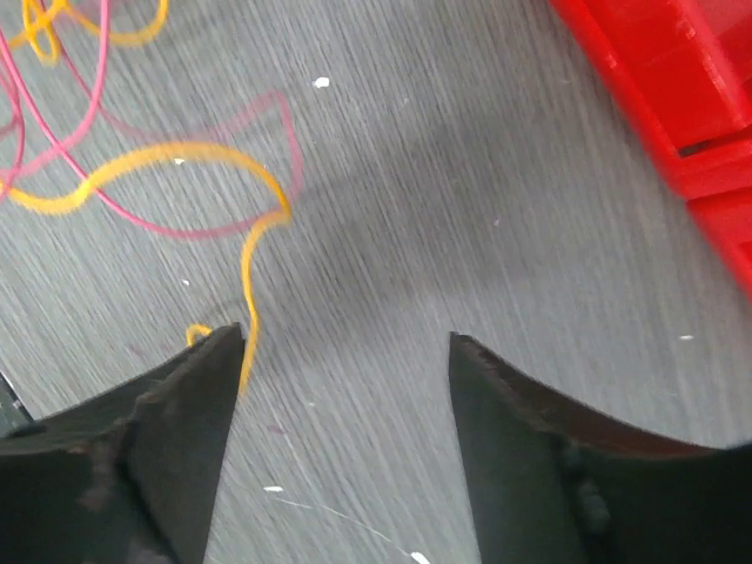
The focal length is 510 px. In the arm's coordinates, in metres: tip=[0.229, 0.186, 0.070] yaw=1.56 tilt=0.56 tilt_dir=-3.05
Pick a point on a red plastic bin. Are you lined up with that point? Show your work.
Red plastic bin: pixel (722, 69)
Where the gripper would land: (355, 278)
Error right in the picture: about 0.098 m
Error up in the picture: about 0.074 m
Picture right, in the arm's axes = (cos(yaw), sin(yaw)) = (cos(1.56), sin(1.56)) = (0.011, 1.000)
Picture up, in the arm's axes = (-sin(yaw), cos(yaw)) = (-1.000, 0.011)
Move = error right * picture right + error up * picture up = 0.098 * (0.011, 1.000) + 0.074 * (-1.000, 0.011) = (-0.073, 0.099) m
Goal = tip + move = (0.229, 0.186) + (-0.073, 0.099) = (0.156, 0.285) m
Distance to move = sqrt((-0.073)^2 + 0.099^2) = 0.123 m
Lined up (within 0.02 m)? 0.123 >= 0.02, so no
